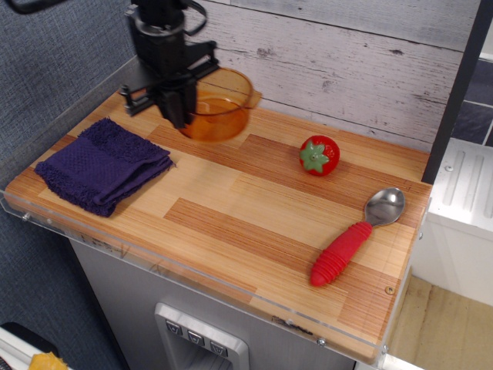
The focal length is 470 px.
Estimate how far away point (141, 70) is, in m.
0.42
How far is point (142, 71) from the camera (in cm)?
41.8
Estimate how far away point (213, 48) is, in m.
0.44
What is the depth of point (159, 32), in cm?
37.6
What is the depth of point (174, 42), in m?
0.40
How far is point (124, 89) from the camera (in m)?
0.40
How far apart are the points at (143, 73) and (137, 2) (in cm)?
6.7
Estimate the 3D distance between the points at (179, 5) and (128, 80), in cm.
8.3
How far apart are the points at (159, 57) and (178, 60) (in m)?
0.02
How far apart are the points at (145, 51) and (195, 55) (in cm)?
4.6
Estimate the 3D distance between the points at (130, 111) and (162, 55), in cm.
5.8
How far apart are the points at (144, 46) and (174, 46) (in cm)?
2.8
